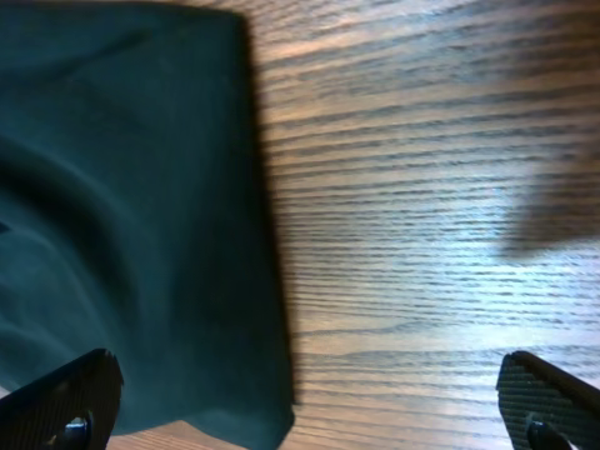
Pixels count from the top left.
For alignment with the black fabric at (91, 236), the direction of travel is left.
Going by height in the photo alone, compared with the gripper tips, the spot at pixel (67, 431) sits lower.
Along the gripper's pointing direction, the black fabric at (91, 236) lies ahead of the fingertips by 0.069 meters.
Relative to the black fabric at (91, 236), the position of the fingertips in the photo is lower.
